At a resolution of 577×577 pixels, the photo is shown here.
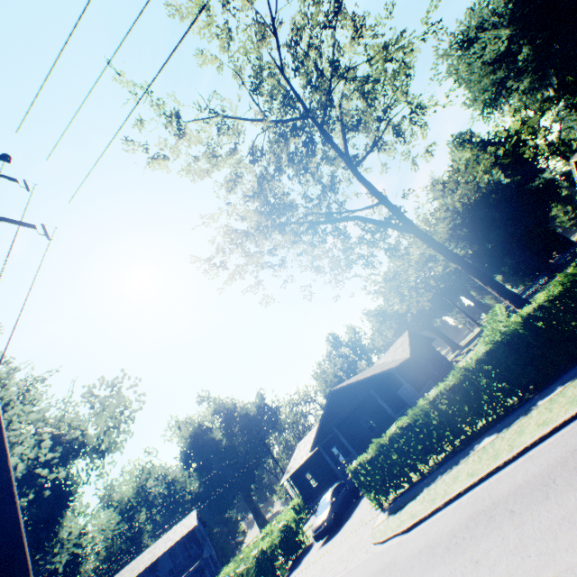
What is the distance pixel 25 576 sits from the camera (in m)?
1.88

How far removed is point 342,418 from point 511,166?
59.3 metres

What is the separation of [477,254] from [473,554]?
5033cm

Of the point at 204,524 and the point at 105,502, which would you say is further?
the point at 105,502

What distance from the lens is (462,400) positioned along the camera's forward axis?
12.0 m

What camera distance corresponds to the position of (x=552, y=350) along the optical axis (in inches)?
434

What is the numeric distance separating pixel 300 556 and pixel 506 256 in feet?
155

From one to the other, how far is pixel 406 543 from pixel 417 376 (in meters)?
18.2

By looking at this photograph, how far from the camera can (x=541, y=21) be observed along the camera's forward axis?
36375mm

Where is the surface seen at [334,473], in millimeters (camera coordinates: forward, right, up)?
(30047, 4742, -19296)

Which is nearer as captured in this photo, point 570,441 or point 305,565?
point 570,441

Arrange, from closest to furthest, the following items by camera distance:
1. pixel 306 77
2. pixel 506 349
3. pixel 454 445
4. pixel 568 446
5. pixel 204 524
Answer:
pixel 568 446, pixel 506 349, pixel 454 445, pixel 306 77, pixel 204 524

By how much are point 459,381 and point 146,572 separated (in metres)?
44.9

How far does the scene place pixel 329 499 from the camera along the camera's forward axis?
19.1 metres

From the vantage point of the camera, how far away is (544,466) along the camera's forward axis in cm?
674

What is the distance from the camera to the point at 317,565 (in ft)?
47.0

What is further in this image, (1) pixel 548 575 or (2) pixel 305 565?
(2) pixel 305 565

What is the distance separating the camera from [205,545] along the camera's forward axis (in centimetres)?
3828

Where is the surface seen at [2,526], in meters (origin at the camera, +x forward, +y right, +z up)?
(1.99, -1.97, -1.64)

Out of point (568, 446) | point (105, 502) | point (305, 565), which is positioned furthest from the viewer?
point (105, 502)

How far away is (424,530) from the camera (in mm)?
8789

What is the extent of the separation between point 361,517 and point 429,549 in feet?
31.5

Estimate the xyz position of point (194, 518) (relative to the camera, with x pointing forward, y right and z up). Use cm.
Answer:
(3925, -1282, -3134)
